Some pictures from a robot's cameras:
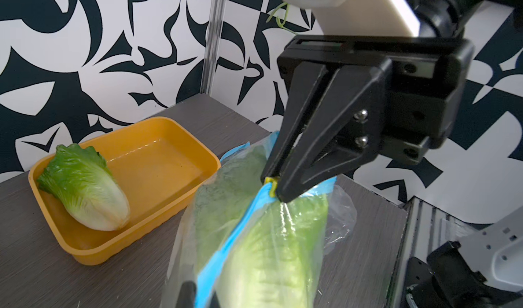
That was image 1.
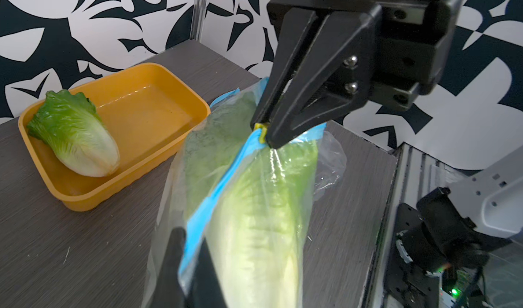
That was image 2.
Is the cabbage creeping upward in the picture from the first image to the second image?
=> Yes.
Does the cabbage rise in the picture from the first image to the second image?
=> Yes.
